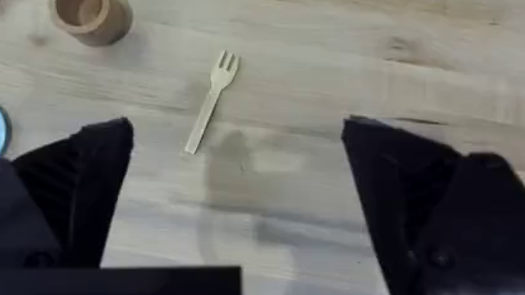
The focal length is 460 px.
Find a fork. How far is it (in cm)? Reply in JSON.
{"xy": [227, 63], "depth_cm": 48.2}
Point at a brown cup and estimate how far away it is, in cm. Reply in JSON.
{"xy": [90, 10], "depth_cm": 47.2}
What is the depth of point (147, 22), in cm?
49.1
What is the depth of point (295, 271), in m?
0.462
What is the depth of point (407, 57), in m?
0.484
